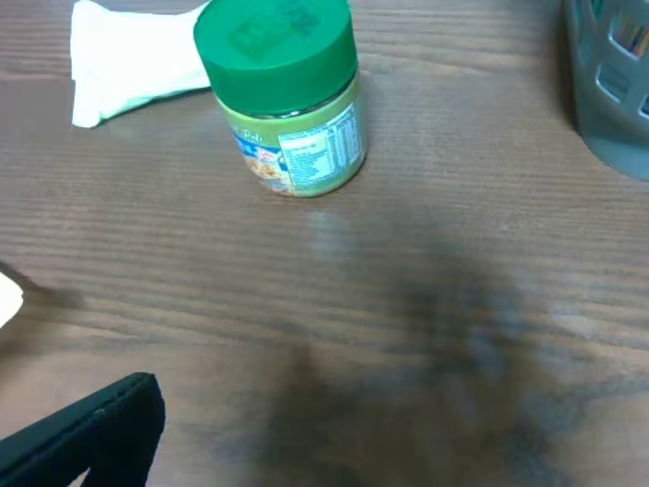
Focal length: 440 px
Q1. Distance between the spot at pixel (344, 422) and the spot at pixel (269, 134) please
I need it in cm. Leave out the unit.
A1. 12.7

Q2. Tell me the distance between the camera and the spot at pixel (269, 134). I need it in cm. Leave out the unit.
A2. 19.9

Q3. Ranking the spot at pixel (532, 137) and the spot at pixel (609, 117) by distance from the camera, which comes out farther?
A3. spot at pixel (532, 137)

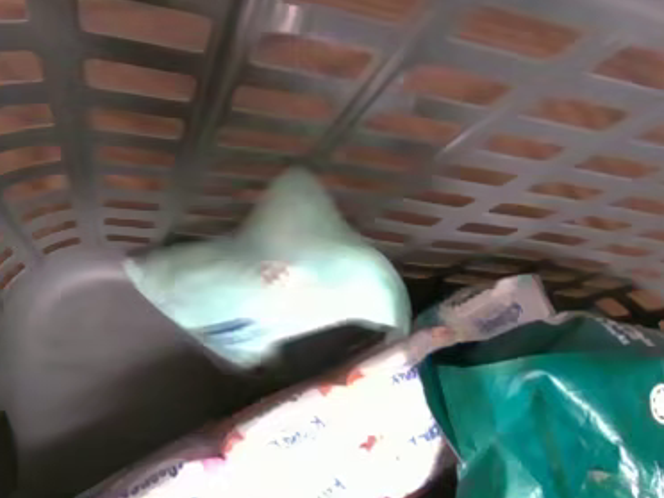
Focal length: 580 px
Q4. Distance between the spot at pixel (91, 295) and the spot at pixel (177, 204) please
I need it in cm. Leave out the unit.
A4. 7.9

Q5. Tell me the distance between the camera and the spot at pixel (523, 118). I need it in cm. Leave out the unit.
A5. 15.2

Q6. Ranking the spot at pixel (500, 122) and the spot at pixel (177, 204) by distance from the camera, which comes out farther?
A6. spot at pixel (177, 204)

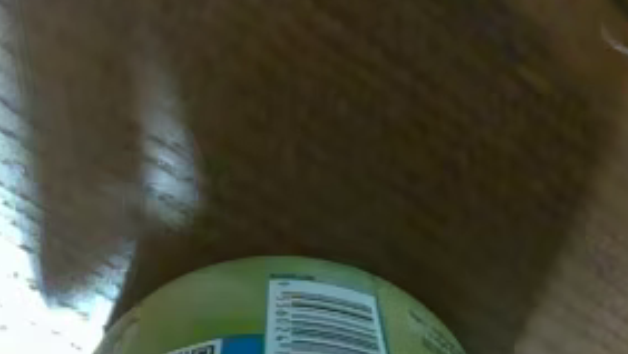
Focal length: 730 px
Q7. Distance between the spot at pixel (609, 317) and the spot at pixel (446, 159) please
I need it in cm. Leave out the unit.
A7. 4.2

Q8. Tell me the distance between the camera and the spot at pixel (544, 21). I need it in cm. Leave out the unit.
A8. 10.5

